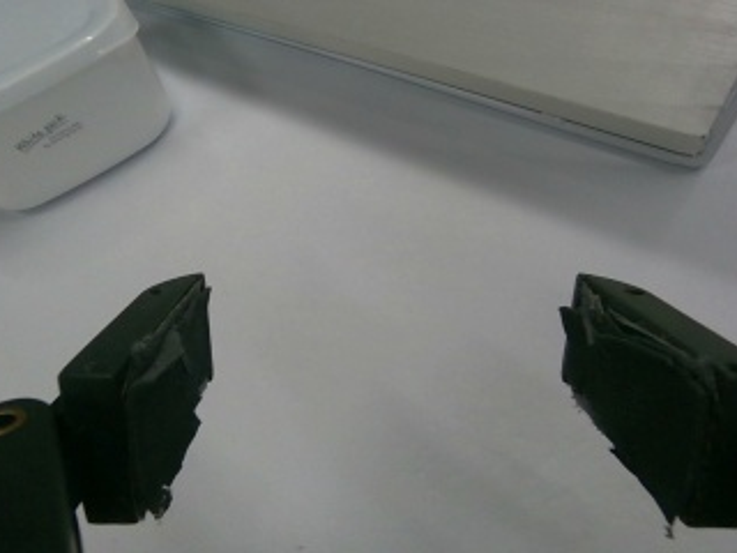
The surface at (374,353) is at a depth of 0.178m.
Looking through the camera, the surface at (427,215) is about 0.206m away.
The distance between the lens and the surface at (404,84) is 0.248m.
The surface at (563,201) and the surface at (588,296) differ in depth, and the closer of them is the surface at (588,296).
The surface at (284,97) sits 0.258m from the camera.
